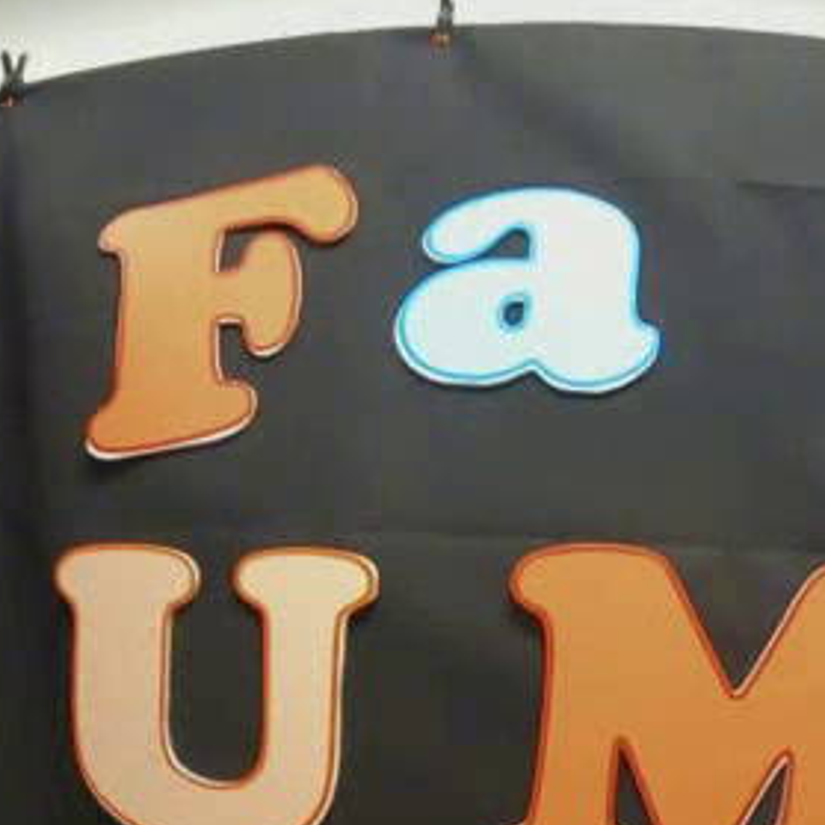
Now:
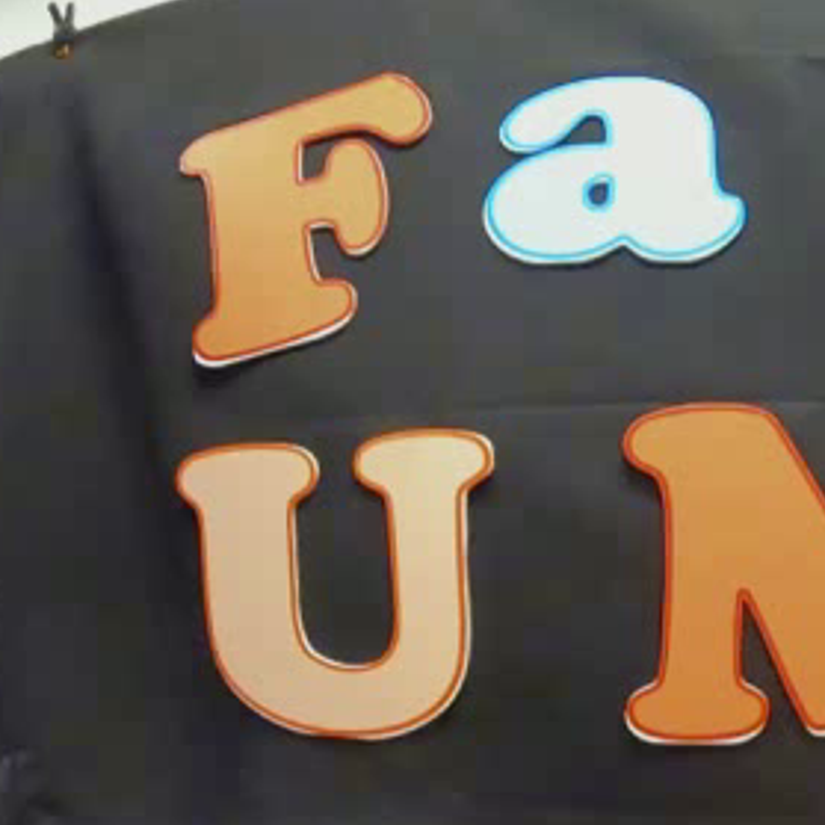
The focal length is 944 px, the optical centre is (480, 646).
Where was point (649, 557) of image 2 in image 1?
[527, 698]
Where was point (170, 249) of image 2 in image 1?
[77, 329]
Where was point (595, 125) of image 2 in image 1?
[520, 240]
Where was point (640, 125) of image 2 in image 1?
[565, 244]
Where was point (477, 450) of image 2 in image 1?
[362, 575]
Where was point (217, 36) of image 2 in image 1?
[158, 107]
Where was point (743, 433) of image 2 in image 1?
[634, 577]
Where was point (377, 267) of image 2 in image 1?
[281, 371]
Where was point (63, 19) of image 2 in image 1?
[13, 69]
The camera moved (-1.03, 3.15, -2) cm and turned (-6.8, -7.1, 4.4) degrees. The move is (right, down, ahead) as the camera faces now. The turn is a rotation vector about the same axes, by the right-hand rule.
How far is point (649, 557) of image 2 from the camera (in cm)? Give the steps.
Same point in image 1: (527, 698)
Lens distortion: too large to triangulate
Depth: about 76.5 cm
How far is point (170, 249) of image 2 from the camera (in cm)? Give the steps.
Same point in image 1: (77, 329)
Lens distortion: too large to triangulate
Depth: about 87.3 cm
